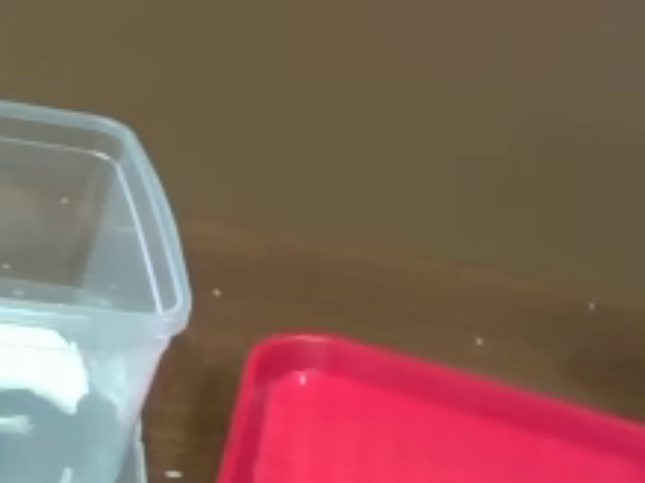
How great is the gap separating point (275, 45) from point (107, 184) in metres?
0.20

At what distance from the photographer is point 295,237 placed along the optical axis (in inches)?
25.59

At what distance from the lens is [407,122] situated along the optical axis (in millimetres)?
637

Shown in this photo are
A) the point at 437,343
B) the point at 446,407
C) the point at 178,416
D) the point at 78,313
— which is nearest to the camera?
the point at 78,313

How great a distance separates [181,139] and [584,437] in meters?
0.29

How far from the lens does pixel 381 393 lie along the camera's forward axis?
1.624 ft

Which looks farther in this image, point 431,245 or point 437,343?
point 431,245

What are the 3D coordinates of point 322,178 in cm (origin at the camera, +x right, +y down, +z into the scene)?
(-0.3, -4.0, 64.1)

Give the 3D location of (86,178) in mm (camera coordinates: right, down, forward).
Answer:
(-110, -30, 440)

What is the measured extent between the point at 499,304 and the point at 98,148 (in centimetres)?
31.0

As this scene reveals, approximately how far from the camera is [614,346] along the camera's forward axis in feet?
2.09

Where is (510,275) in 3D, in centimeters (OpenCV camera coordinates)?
(12.4, 2.5, 69.7)

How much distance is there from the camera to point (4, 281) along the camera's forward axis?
1.527ft

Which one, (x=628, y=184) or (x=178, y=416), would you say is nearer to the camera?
(x=178, y=416)

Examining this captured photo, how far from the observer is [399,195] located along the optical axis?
657 mm

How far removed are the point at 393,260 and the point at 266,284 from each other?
0.12m

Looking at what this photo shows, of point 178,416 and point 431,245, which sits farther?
point 431,245

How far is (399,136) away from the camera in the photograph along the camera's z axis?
25.18 inches

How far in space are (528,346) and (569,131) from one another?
14.9cm

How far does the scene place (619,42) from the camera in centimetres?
64.3

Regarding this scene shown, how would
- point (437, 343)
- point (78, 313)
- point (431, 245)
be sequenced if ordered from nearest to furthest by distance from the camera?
point (78, 313)
point (437, 343)
point (431, 245)

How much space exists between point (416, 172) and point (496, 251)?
0.279ft

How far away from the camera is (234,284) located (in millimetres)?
560
